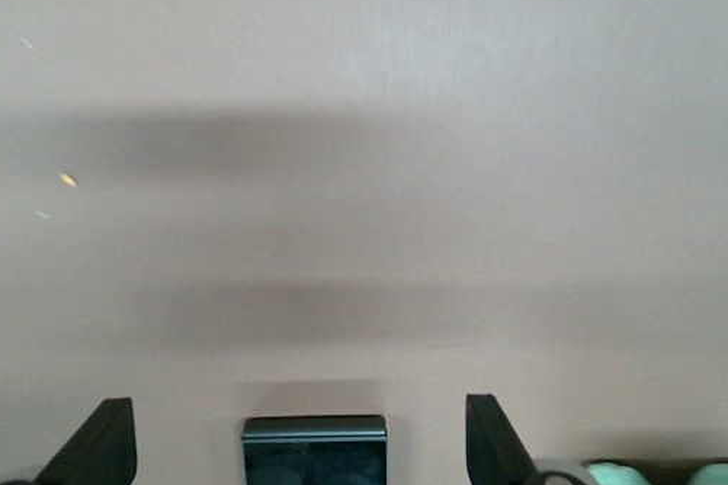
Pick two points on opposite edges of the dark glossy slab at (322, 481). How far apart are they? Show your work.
True span: about 6.9 cm
Edge pixels: (246, 481), (385, 481)
Span in pixels = 385 - 246 = 139 px
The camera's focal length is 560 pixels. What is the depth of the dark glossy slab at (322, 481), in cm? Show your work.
Distance from the camera = focal length * true span / span in pixels = 560 * 6.9 / 139 = 27.8 cm
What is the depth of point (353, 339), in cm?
27.2
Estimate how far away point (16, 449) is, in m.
0.287
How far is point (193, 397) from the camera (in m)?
0.279
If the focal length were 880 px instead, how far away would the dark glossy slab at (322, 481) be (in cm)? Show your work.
Distance from the camera = focal length * true span / span in pixels = 880 * 6.9 / 139 = 43.7 cm
